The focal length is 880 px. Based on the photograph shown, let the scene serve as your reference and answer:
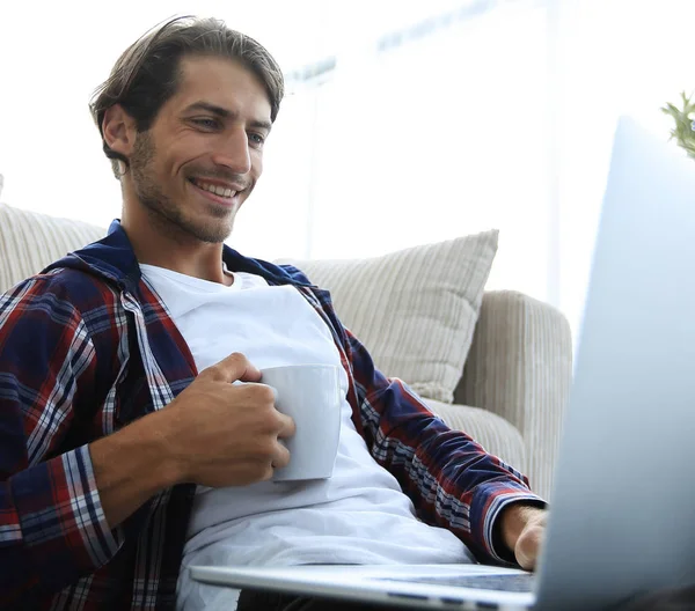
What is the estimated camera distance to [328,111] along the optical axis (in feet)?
12.2

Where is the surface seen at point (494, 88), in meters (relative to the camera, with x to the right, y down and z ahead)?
(0.52, -0.76, 3.11)

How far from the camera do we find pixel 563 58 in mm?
2938

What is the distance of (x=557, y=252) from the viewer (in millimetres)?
2850

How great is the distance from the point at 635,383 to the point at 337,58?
340 cm

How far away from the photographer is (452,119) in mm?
3191

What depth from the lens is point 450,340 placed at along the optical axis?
5.82 feet

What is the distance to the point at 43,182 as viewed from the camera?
348 centimetres

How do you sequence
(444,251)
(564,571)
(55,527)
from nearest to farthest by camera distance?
(564,571)
(55,527)
(444,251)

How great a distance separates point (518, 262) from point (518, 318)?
3.83ft

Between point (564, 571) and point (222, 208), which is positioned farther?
point (222, 208)

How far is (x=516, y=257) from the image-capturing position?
293 cm

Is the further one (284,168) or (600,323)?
(284,168)

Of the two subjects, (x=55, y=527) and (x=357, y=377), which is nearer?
(x=55, y=527)

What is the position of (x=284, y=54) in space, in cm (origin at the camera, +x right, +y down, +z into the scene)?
(-28, -110, 388)

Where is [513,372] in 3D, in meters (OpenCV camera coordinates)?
(0.33, 0.13, 1.77)

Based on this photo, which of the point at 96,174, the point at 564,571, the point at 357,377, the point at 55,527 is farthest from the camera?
the point at 96,174

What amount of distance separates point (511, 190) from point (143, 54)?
197 cm

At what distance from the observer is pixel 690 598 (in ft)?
1.25

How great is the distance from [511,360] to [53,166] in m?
2.41

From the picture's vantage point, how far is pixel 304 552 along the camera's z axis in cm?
79

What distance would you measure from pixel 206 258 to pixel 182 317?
7.8 inches

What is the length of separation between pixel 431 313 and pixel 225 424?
43.7 inches
